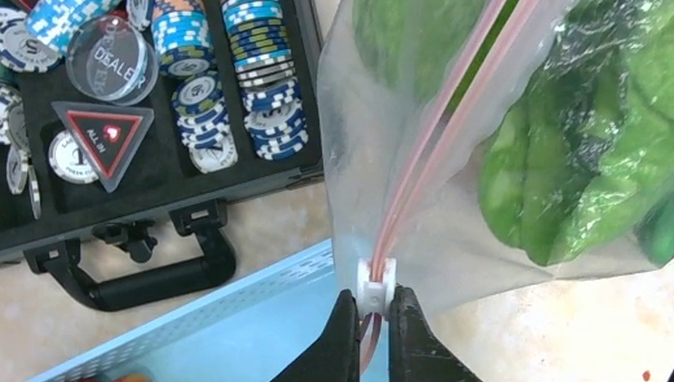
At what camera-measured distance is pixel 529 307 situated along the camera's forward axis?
374mm

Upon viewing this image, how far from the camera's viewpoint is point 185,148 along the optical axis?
0.407m

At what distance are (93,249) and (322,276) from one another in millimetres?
188

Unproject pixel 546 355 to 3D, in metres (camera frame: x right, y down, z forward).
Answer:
(0.144, 0.113, 0.368)

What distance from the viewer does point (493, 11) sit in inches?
4.35

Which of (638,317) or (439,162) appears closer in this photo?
(439,162)

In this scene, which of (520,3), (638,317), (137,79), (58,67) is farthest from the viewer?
(58,67)

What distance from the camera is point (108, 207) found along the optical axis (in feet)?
1.332

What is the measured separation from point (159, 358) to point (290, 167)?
191mm

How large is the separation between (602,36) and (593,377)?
32.0cm

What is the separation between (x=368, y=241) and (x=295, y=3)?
10.92 inches

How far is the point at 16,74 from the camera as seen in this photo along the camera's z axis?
43.8cm

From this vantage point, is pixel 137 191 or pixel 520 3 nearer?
pixel 520 3

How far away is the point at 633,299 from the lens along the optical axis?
35.7cm

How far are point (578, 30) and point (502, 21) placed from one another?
1.5 centimetres

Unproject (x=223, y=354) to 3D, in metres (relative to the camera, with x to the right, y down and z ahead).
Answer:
(-0.086, 0.124, 0.424)

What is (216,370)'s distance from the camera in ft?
1.389

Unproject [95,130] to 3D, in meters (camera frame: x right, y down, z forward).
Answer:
(-0.169, -0.042, 0.410)

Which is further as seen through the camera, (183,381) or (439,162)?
(183,381)

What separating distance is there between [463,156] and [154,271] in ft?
1.152

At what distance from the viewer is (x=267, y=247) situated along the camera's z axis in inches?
16.83

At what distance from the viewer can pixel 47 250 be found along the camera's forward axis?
0.418 meters

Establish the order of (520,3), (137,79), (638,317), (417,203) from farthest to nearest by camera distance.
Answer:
(137,79) → (638,317) → (417,203) → (520,3)
